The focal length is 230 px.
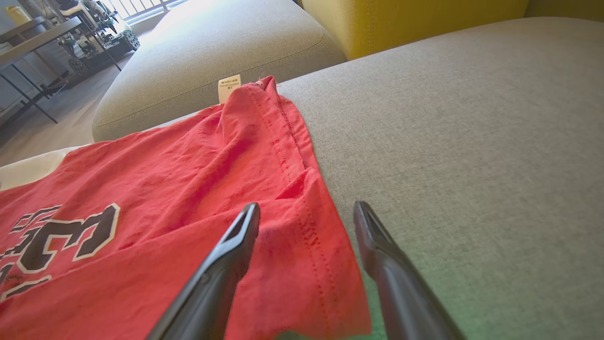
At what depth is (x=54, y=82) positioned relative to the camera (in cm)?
206.6

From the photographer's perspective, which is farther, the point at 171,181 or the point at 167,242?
the point at 171,181

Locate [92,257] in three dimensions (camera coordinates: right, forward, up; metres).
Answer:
(-0.126, 0.138, -0.053)

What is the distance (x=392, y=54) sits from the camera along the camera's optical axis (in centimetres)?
26.3

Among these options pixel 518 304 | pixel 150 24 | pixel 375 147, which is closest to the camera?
pixel 518 304

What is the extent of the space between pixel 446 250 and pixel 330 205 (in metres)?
0.059

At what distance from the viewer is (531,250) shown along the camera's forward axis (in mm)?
100

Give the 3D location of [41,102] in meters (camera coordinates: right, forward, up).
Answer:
(-2.414, 2.064, 0.620)

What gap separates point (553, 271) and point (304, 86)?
23.2 cm

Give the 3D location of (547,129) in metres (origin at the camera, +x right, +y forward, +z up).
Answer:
(0.152, 0.140, 0.025)

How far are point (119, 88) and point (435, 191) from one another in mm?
638

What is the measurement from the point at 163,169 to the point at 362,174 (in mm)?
151

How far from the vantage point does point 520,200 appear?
0.380 feet

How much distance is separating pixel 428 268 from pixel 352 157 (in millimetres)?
80

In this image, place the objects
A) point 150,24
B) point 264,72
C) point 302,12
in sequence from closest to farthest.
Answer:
point 264,72, point 302,12, point 150,24

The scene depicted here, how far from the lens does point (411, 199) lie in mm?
130

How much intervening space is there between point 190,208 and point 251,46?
414 millimetres

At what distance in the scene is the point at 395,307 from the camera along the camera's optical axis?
6.3 cm

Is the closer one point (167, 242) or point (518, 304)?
point (518, 304)

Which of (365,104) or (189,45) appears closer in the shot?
(365,104)

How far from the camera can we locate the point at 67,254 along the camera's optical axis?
0.483 ft

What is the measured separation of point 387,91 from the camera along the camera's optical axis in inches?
8.08

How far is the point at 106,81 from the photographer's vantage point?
1864 millimetres
